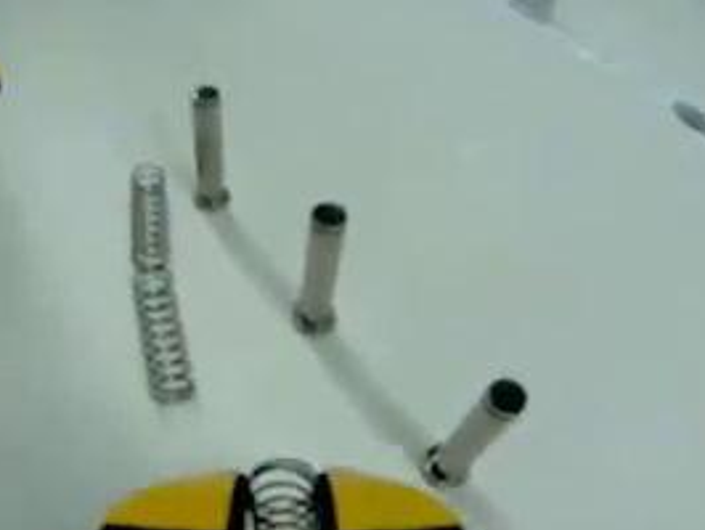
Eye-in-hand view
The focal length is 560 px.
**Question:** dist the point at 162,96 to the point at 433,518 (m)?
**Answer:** 0.276 metres

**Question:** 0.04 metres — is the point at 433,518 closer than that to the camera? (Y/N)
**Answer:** N

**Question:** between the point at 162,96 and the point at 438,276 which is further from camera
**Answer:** the point at 162,96

